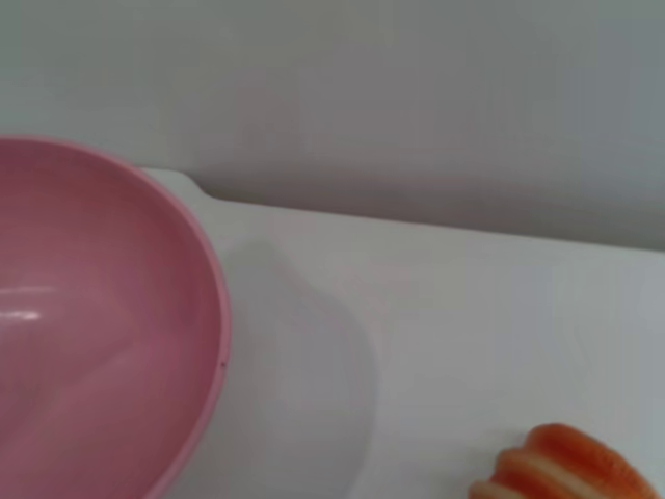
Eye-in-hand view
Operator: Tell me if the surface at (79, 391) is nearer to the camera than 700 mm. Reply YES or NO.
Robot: YES.
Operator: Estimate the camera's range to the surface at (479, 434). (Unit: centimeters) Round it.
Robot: About 28 cm.
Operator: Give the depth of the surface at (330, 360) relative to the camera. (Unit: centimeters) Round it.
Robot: About 33 cm.
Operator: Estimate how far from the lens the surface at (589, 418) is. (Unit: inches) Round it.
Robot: About 11 in.
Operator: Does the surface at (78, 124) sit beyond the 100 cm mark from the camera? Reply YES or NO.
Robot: NO.
